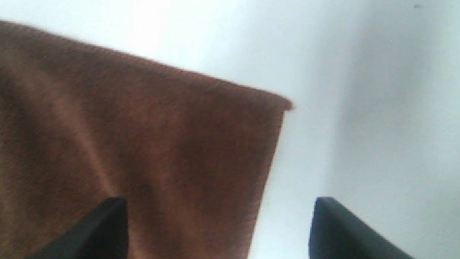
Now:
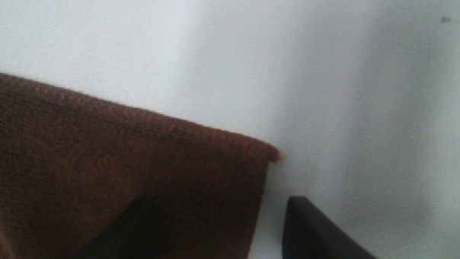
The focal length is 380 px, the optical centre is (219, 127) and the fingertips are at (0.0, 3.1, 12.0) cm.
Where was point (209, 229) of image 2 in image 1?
[240, 160]
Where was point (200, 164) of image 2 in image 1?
[235, 112]
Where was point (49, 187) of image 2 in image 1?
[130, 127]
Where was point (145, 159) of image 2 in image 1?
[196, 108]
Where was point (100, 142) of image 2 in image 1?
[166, 95]
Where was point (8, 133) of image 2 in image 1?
[103, 88]
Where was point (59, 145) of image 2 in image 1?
[137, 97]
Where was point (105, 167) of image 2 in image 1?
[168, 113]
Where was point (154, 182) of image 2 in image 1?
[202, 124]
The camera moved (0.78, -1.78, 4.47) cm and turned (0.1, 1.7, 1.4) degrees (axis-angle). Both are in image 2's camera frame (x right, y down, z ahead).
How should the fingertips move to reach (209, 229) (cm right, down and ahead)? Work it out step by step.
Same point in image 1: (240, 160)
Lens distortion: small
Corrected for the turn = (240, 160) rotated by (-0.1, -1.7, -1.4) degrees = (230, 160)
Shift in y = 160 - 229 = -69 px
Pixels from centre = 160 - 127 = 33 px
Depth = (focal length * move down - pixels from centre * move ahead) / shift = (380 * (-1.78) - 33 * 4.47) / (-69) = (-676.4 - 147.51) / (-69) = -823.91 / (-69) = 11.9 cm
Right of the camera = (x - centre x) * depth / focal length = (209 - 219) * 11.9 / 380 = -0.3 cm
Down from the camera = (y - centre y) * depth / focal length = (229 - 127) * 11.9 / 380 = 3.2 cm
From the fingertips = (right, down, depth) - fingertips = (-0.3, 3.2, 11.9) - (0.0, 3.1, 12.0) = (-0.3, 0.1, -0.1) cm
Between the fingers? yes
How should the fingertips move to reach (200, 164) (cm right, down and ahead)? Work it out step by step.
Same point in image 1: (235, 112)
Lens distortion: small
Corrected for the turn = (235, 112) rotated by (-0.1, -1.7, -1.4) degrees = (223, 112)
Shift in y = 112 - 164 = -52 px
Pixels from centre = 112 - 127 = -15 px
Depth = (focal length * move down - pixels from centre * move ahead) / shift = (380 * (-1.78) - (-15) * 4.47) / (-52) = (-676.4 - (-67.05)) / (-52) = -609.35 / (-52) = 11.7 cm
Right of the camera = (x - centre x) * depth / focal length = (200 - 219) * 11.7 / 380 = -0.6 cm
Down from the camera = (y - centre y) * depth / focal length = (164 - 127) * 11.7 / 380 = 1.1 cm
From the fingertips = (right, down, depth) - fingertips = (-0.6, 1.1, 11.7) - (0.0, 3.1, 12.0) = (-0.6, -2.0, -0.3) cm
Between the fingers? no
